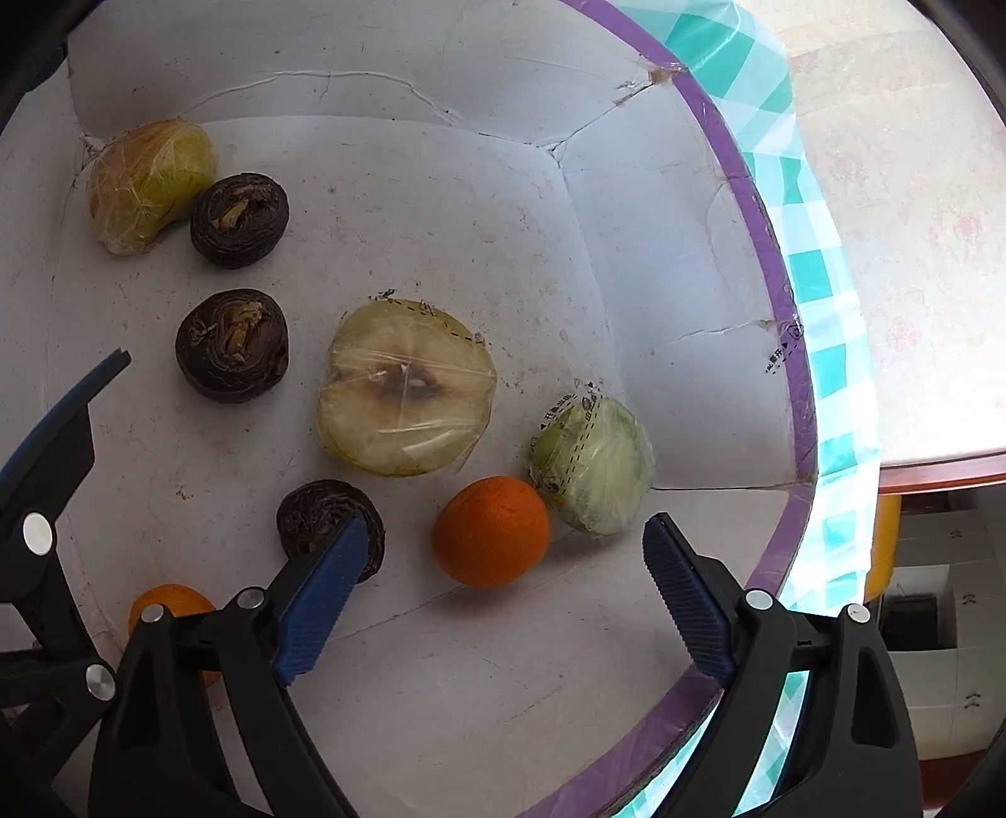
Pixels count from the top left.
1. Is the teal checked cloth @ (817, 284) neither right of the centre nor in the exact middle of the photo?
No.
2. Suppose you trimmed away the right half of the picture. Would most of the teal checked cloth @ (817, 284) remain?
No.
